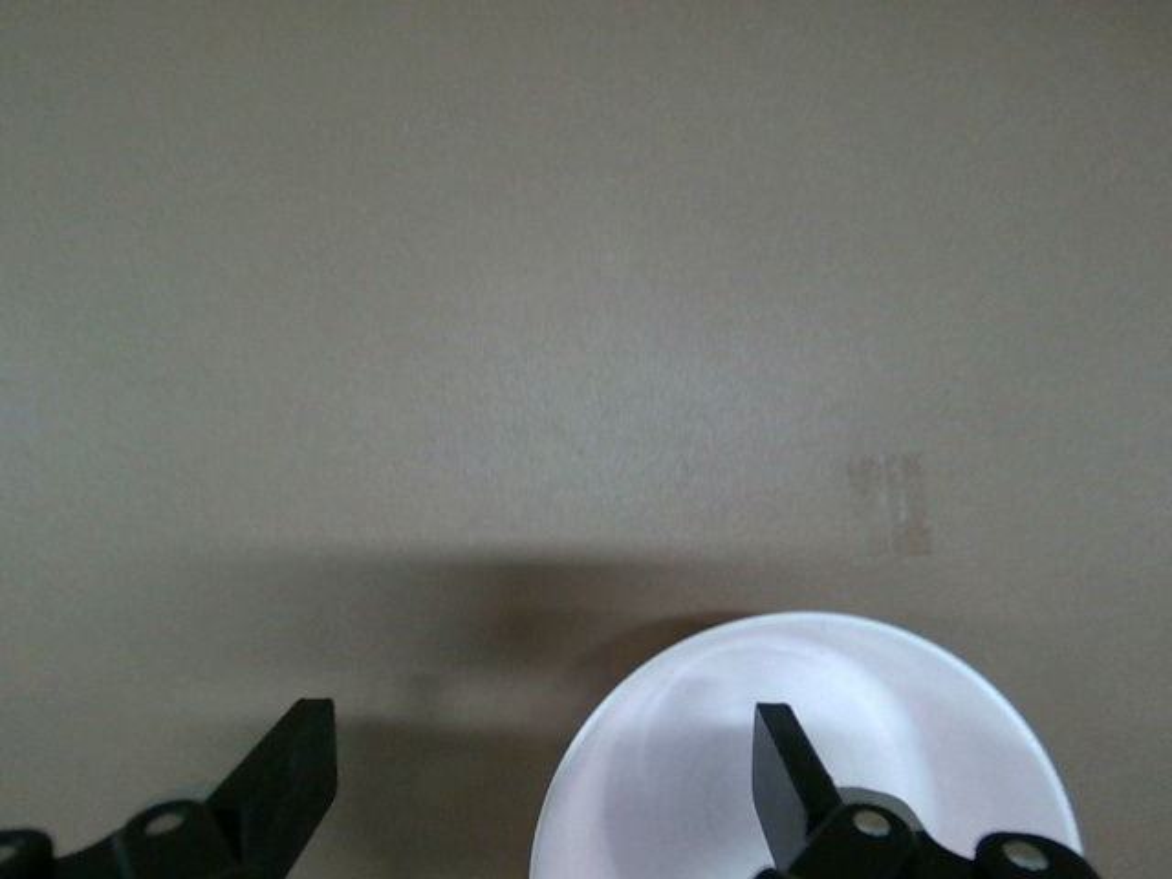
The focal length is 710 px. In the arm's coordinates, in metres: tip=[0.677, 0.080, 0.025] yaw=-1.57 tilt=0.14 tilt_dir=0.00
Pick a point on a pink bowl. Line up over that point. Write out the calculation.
Pink bowl: pixel (733, 770)
Going straight down, the gripper lands at: (555, 676)
Error right in the image ≈ 0.048 m
Error up in the image ≈ -0.025 m
Image right, in the arm's axes = (cos(yaw), sin(yaw)) = (cos(-1.57), sin(-1.57)) = (0.001, -1.000)
Image up, in the arm's axes = (-sin(yaw), cos(yaw)) = (1.000, 0.001)
Move = error right × image right + error up × image up = 0.048 × (0.001, -1.000) + (-0.025) × (1.000, 0.001) = (-0.025, -0.048) m
Target = tip + move = (0.677, 0.080) + (-0.025, -0.048) = (0.652, 0.032) m
Distance to move = √((-0.025)² + (-0.048)²) = 0.054 m
Lined up already (within 0.02 m)? 0.054 ≥ 0.02, so no
